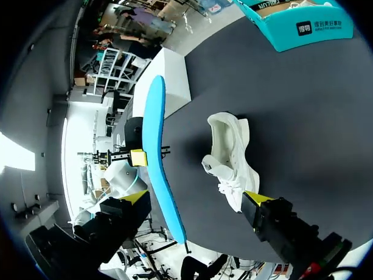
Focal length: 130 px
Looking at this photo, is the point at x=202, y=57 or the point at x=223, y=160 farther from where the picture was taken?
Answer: the point at x=202, y=57
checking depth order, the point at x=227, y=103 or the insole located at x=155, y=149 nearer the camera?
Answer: the insole located at x=155, y=149
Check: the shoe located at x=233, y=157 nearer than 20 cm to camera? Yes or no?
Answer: no
